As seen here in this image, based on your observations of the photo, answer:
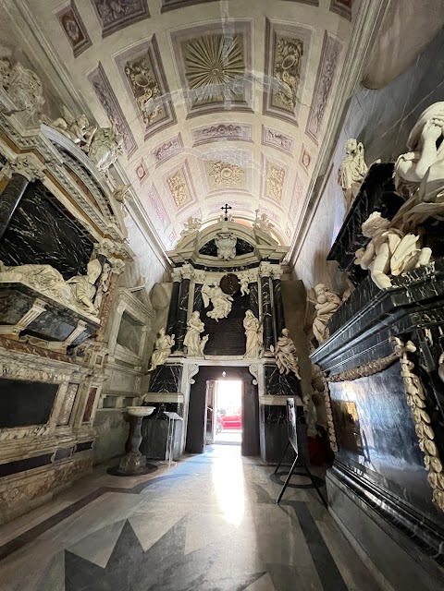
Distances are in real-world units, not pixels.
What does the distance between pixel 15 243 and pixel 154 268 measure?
5.10m

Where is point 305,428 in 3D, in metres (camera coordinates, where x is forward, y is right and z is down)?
(5.42, 1.96, 3.10)

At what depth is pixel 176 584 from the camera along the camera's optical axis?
1720 millimetres

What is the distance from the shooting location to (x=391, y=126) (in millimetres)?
2988

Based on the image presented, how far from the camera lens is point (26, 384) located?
10.1 feet

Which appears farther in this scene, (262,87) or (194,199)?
(194,199)

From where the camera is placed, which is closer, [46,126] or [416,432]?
[416,432]

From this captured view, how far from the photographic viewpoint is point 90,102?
16.8 ft

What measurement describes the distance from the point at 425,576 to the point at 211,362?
5739 millimetres

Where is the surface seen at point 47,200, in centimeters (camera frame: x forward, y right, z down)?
(381, -286, -156)

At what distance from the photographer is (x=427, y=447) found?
1377 mm

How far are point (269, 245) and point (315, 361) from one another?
222 inches

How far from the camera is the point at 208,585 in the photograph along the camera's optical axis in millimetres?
1699

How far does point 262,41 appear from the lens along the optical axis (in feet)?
17.2

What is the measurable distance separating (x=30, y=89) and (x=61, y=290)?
3.25m

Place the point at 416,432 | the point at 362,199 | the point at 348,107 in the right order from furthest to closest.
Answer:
the point at 348,107 → the point at 362,199 → the point at 416,432

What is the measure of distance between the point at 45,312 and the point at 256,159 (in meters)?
7.82

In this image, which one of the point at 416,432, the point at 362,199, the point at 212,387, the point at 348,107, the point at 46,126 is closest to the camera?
the point at 416,432

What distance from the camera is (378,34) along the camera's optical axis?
3.59 meters

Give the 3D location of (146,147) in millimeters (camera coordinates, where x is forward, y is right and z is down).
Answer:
(6758, -2198, -4329)

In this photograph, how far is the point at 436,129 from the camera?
169 cm

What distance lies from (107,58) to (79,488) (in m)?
8.20

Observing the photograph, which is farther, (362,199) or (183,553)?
(362,199)
